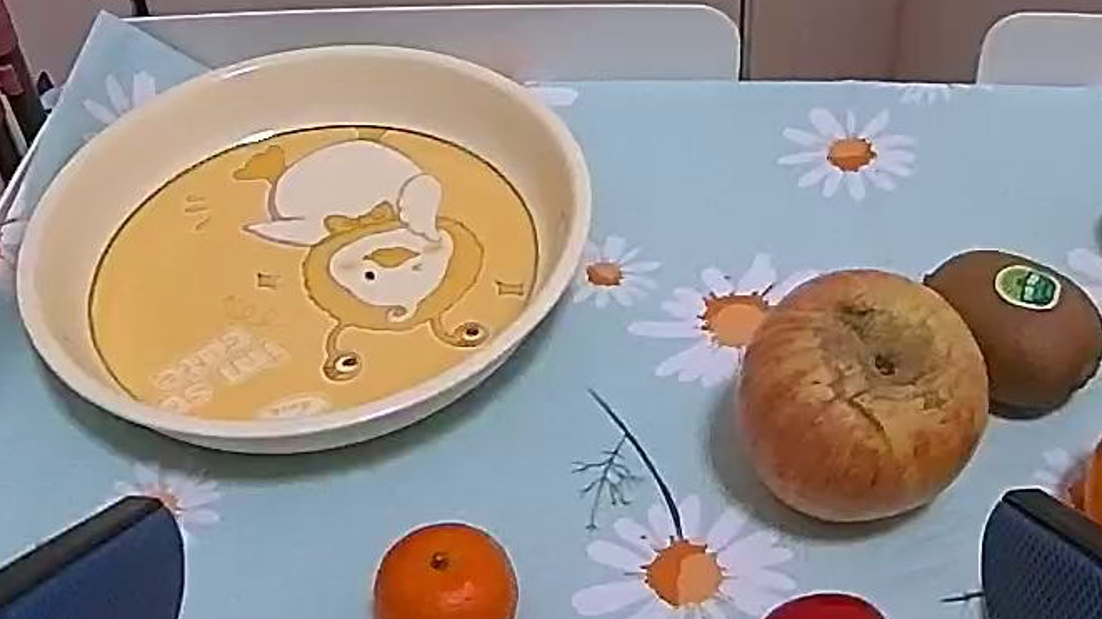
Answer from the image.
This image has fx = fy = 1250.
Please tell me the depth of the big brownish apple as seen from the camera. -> 322 mm.
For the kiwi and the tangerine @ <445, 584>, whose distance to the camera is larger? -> The kiwi.
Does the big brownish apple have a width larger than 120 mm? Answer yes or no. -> No.
